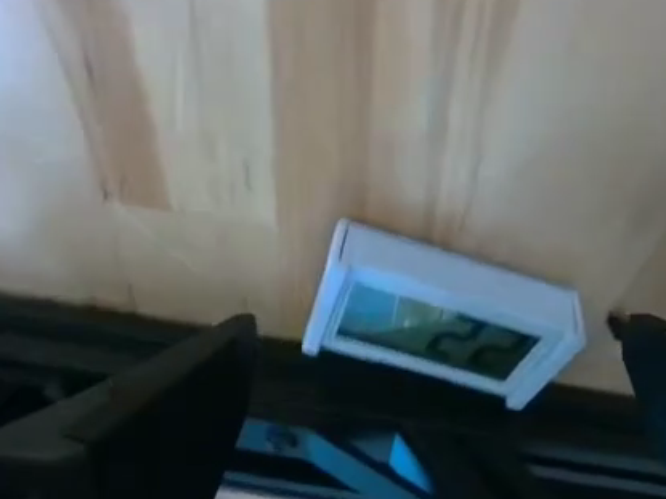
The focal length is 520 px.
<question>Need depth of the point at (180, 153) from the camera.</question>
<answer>It's roughly 12.2 centimeters from the lens.</answer>
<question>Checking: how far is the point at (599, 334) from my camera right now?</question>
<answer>About 13.8 centimeters from the camera.</answer>
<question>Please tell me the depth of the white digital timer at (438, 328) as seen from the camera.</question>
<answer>It's about 13.4 centimeters away.</answer>
